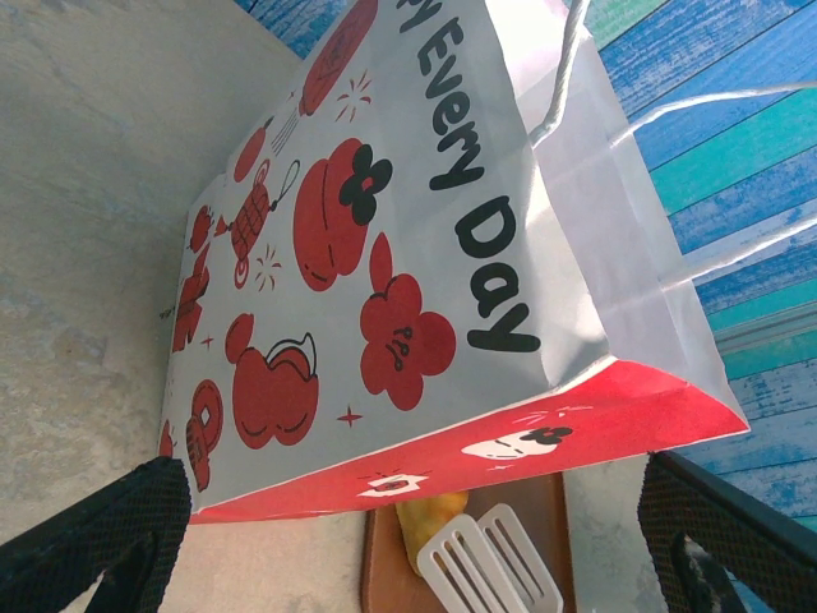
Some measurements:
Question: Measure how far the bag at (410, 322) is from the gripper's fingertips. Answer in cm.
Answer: 5.9 cm.

